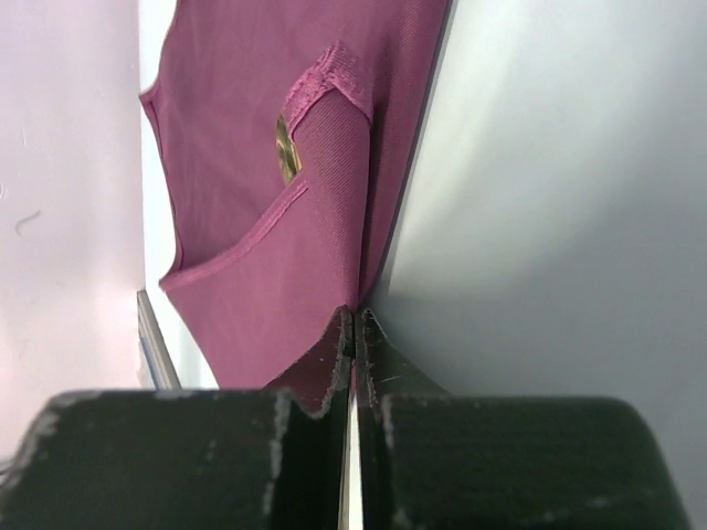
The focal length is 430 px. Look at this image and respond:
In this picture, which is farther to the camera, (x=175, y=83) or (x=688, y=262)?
(x=175, y=83)

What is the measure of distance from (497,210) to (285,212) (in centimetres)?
10.7

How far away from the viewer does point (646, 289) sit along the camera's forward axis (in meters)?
0.07

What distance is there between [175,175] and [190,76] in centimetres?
8.8

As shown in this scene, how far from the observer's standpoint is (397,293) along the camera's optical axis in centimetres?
13.4

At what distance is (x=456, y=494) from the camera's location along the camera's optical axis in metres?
0.03

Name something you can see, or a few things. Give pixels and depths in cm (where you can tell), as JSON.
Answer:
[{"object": "napkin", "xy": [265, 166], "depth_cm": 20.4}, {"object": "spoon bowl", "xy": [285, 149]}]

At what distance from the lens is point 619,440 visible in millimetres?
32

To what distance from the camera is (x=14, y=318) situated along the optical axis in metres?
0.54

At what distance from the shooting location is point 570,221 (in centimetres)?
8.5

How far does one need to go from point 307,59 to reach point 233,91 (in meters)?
0.09

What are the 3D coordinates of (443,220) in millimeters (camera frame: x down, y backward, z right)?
(-13, -114, 22)

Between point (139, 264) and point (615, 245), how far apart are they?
623 millimetres

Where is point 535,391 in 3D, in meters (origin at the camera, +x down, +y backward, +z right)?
(0.028, -0.097, 0.040)

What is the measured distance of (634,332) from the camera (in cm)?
7.8

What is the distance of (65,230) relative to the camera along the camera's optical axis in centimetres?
51.9

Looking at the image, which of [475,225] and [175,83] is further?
[175,83]

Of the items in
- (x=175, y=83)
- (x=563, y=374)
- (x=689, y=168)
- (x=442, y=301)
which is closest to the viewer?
(x=689, y=168)
